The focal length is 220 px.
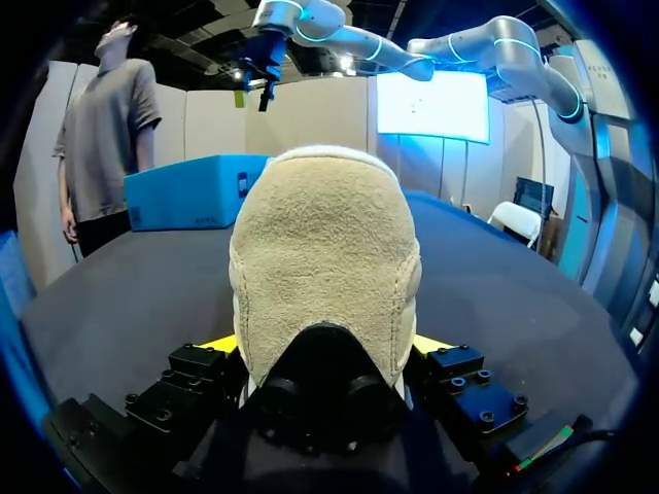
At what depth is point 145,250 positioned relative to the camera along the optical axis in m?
0.281

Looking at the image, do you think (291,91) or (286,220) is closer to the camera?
(286,220)

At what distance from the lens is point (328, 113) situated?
2029 mm

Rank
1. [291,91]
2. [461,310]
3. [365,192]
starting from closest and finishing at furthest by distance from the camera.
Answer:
[365,192], [461,310], [291,91]

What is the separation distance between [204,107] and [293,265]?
9.295 feet

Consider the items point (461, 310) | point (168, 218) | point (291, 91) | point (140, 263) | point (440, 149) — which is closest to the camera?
point (461, 310)

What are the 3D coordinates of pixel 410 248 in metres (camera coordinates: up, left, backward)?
(0.001, -0.032, -0.081)

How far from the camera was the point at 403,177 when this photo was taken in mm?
2045

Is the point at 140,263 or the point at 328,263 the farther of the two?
the point at 140,263

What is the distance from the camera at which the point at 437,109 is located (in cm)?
139.9

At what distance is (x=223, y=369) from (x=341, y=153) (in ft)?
0.328

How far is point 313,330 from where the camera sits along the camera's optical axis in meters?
0.069

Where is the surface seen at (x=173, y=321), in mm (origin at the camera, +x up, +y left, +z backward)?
(-61, 134, -148)

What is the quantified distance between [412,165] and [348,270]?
7.432 feet

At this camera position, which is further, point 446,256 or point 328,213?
point 446,256

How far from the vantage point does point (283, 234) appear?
0.254ft

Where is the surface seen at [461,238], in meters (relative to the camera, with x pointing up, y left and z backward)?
(0.026, -0.254, -0.357)

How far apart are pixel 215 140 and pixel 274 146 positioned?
2.440 ft

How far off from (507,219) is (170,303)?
152.6 cm

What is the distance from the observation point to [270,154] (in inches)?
93.59

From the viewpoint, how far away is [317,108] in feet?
6.646

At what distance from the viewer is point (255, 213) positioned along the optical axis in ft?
0.255

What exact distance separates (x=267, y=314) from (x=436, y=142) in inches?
93.36
